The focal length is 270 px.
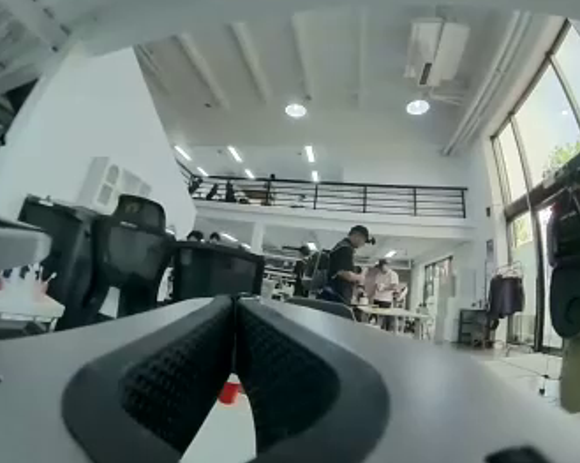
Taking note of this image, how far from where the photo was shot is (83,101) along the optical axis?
1.821 meters

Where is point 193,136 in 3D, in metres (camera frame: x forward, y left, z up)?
(7.024, 2.807, 2.718)

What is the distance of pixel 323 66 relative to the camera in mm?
5530

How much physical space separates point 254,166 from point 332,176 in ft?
7.235

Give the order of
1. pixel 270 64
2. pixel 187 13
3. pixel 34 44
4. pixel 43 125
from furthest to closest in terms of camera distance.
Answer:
pixel 270 64, pixel 34 44, pixel 43 125, pixel 187 13

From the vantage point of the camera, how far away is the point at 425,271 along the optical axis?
780.2 centimetres

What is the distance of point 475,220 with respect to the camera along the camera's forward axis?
590.7 cm

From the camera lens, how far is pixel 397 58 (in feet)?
16.344

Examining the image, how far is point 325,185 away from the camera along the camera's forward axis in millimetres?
6937

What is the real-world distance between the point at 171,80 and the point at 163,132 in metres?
3.475

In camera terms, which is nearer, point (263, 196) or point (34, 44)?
point (34, 44)

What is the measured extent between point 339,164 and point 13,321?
275.85 inches

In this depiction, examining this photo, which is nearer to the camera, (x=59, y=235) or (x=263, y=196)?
(x=59, y=235)

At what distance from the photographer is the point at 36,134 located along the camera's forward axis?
1317mm

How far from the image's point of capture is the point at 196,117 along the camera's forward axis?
22.817ft

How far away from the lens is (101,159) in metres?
2.536

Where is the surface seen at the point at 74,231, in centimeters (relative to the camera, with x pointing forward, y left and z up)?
(137.7, 134.5, -7.1)

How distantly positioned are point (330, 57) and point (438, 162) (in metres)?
3.901

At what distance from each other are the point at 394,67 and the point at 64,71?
625.5 cm

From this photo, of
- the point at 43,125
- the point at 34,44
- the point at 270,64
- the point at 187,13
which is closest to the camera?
the point at 187,13

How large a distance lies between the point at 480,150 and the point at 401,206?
2.304 metres

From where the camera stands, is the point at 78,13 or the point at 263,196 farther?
the point at 263,196

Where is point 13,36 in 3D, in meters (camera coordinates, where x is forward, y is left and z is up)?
(1.356, 2.929, 1.928)
